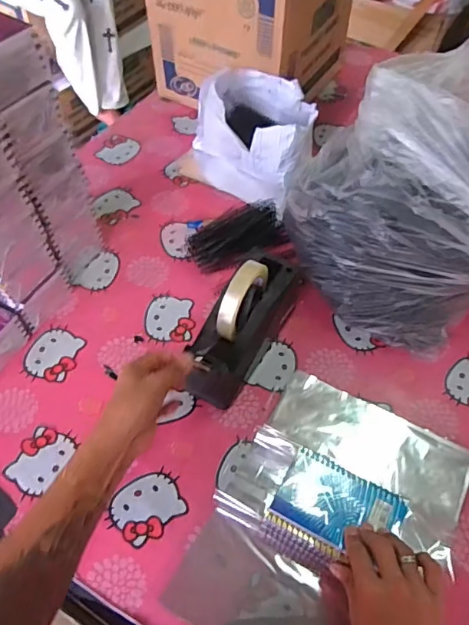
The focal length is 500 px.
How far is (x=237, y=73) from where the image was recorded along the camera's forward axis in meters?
0.93

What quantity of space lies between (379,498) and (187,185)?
62.7 cm

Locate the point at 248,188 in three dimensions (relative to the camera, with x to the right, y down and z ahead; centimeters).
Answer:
(2.6, -23.2, 95.8)

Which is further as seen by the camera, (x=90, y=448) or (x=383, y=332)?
(x=383, y=332)

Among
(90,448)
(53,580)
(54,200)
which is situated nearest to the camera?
(53,580)

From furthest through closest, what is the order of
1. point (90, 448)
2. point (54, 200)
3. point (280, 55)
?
point (280, 55) > point (54, 200) > point (90, 448)

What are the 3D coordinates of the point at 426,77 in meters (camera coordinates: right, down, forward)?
(0.253, -0.308, 0.675)

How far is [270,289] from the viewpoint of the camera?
65.9 cm

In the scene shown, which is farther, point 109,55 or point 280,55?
point 109,55

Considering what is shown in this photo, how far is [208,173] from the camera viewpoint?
0.97 m

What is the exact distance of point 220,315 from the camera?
61.9 centimetres

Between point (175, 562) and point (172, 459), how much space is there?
119 mm

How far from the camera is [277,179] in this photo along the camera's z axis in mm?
866

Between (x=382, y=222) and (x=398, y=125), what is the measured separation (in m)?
0.11

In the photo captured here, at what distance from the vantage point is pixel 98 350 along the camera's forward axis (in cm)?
70.6

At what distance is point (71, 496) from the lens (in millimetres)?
440

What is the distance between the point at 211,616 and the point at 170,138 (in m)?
0.84

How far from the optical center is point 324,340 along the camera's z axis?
0.72 meters

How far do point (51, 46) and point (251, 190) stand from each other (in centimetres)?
142.4

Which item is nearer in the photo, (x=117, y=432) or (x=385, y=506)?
(x=117, y=432)

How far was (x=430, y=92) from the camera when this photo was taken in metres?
0.59

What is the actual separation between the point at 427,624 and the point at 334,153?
1.871 ft

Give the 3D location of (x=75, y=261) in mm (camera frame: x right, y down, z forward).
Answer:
(-243, -75, 776)
